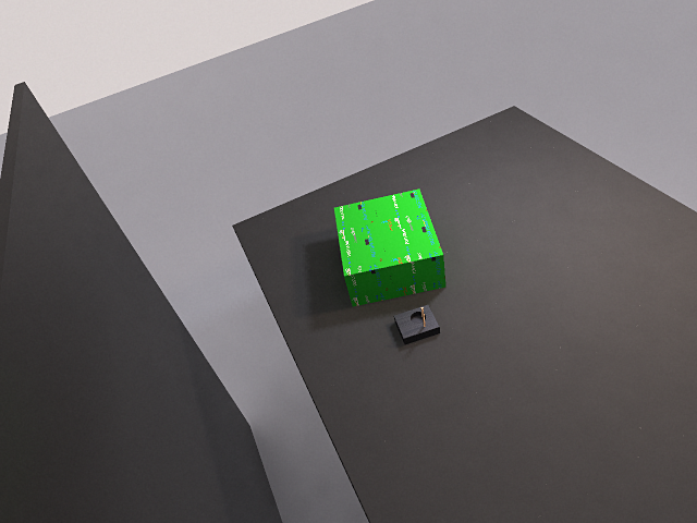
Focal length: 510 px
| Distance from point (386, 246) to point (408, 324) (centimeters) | 17.4 |
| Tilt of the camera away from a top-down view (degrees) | 47 |
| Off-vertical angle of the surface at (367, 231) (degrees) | 90 |
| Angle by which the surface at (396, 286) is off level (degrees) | 90 |
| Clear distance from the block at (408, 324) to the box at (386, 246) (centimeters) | 5.5 |
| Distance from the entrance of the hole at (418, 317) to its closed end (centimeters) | 1.3 |
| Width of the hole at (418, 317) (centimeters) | 3.1 |
